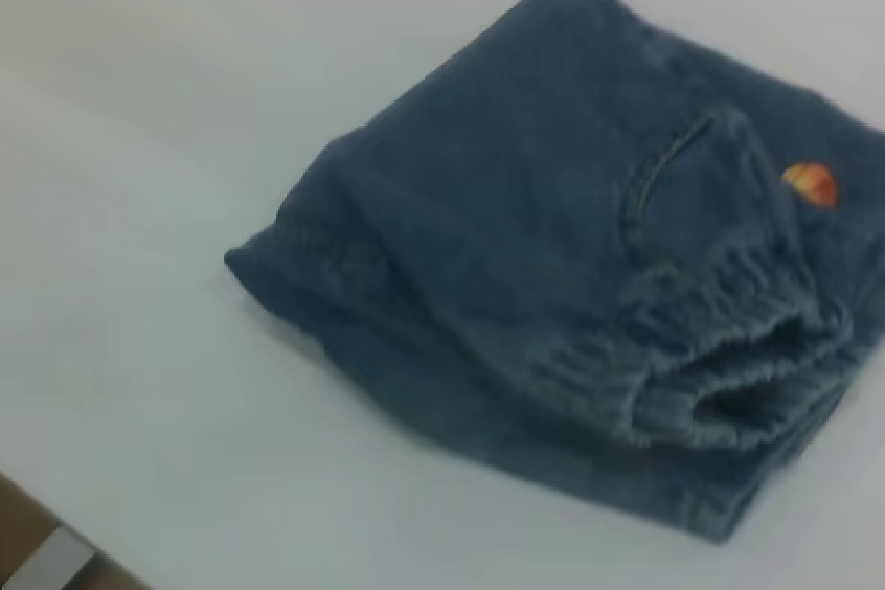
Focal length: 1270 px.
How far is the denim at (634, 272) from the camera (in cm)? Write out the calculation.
Physical size ≈ 25.6 cm
Opposite edges: (363, 125), (846, 387)
Size in the image = √((846 - 363)² + (387 - 125)²) = 549 px
Depth = focal length × physical size / size in the image = 1270 × 25.6 / 549 = 59.2 cm
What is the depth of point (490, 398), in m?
0.561
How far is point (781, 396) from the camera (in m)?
0.521
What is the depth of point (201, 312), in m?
0.631
